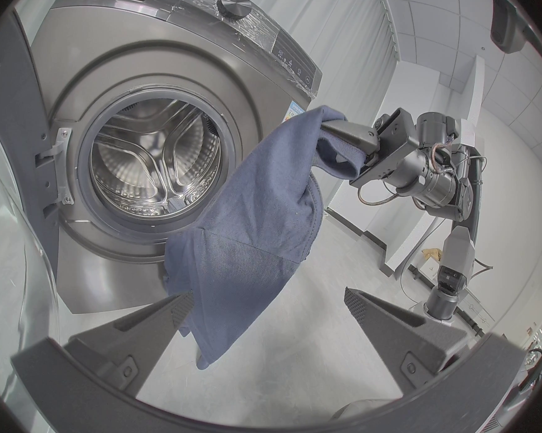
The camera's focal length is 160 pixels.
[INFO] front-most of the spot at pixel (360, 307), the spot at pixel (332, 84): spot at pixel (360, 307)
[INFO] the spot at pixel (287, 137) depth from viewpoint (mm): 140
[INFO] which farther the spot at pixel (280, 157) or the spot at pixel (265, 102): spot at pixel (265, 102)
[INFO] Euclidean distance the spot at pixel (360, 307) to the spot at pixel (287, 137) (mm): 146
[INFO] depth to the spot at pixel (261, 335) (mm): 537
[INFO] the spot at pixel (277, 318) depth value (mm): 635
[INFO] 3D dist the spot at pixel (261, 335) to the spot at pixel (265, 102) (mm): 743
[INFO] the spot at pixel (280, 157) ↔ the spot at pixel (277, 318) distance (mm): 702
